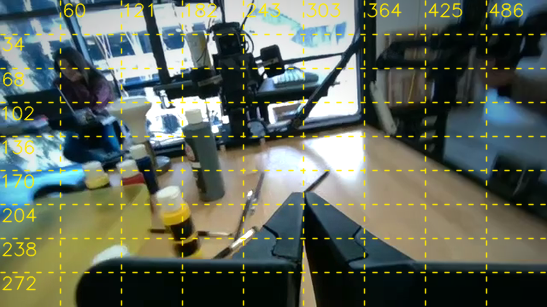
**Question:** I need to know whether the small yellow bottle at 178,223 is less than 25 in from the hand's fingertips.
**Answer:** Yes.

